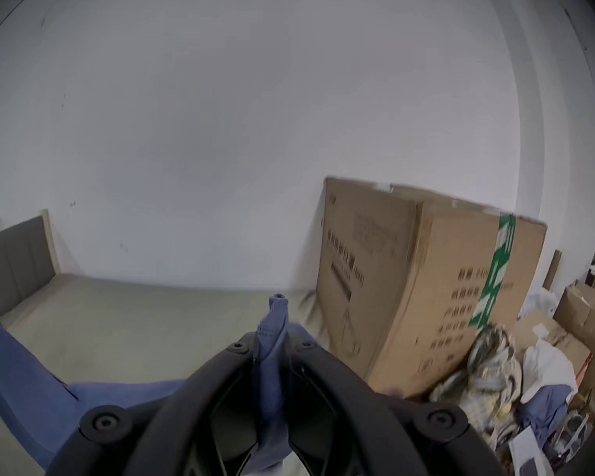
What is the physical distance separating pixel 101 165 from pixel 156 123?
0.353 m

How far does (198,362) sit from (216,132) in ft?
2.634

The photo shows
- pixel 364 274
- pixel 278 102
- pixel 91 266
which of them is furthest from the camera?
pixel 91 266

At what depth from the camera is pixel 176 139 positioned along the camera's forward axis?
2.434ft

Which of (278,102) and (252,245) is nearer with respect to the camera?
(278,102)

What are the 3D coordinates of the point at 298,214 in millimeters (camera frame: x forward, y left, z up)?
(891, -4, 93)

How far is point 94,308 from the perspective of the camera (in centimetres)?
62.5

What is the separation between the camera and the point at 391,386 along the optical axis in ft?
1.438

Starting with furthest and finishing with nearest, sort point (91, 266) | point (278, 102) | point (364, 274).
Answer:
point (91, 266)
point (278, 102)
point (364, 274)

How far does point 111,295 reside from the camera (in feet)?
2.444

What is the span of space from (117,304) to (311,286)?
0.863 m

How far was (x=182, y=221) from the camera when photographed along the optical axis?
2.775ft

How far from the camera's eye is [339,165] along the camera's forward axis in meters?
0.845

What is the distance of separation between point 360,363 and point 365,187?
16.65 inches

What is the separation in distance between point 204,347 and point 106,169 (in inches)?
34.85

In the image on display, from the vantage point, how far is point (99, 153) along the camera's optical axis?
69.8cm

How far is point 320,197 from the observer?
0.878m

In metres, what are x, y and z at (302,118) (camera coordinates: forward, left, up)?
(0.774, -0.025, 0.457)

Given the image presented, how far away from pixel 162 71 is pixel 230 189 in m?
0.614

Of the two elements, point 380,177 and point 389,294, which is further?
point 380,177

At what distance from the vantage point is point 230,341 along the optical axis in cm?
65.0

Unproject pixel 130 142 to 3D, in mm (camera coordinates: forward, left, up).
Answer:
(712, 701, 416)

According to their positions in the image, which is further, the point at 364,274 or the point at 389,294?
the point at 364,274
